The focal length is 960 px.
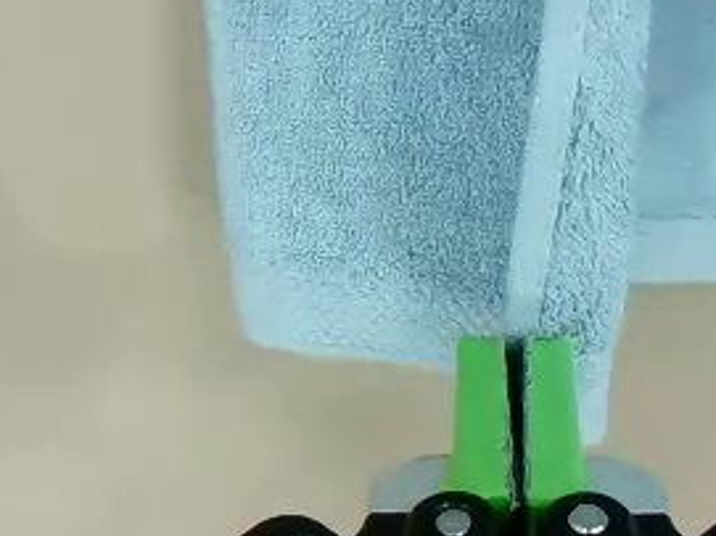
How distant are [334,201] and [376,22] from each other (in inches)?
1.50

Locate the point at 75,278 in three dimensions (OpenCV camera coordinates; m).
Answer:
(-0.075, 0.004, 0.247)

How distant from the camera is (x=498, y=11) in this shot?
6.90 inches

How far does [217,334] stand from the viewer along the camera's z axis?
0.820ft

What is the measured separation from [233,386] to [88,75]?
0.298 ft

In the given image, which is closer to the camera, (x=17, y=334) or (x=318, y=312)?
(x=318, y=312)

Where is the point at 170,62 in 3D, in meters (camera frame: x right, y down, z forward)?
(-0.044, -0.047, 0.216)

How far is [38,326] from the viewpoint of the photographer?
0.256 m

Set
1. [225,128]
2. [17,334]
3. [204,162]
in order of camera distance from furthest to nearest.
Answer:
[17,334] > [204,162] > [225,128]

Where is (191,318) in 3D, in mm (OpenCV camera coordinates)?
(-44, 14, 249)

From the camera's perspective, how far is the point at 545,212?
159 millimetres

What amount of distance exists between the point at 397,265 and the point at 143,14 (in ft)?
0.270

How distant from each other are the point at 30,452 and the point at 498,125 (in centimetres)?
18.1

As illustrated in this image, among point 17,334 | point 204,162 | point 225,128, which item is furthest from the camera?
point 17,334

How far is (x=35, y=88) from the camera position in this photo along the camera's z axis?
0.731ft

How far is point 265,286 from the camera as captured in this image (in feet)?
0.687

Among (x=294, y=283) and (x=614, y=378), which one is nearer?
(x=294, y=283)

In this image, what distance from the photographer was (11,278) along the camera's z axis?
0.818 ft

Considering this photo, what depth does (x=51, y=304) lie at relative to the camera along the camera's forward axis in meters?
0.252

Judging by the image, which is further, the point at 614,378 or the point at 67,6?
the point at 614,378

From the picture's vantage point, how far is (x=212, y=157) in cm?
22.6

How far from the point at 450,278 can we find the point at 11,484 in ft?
0.563

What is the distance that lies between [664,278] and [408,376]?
71 millimetres
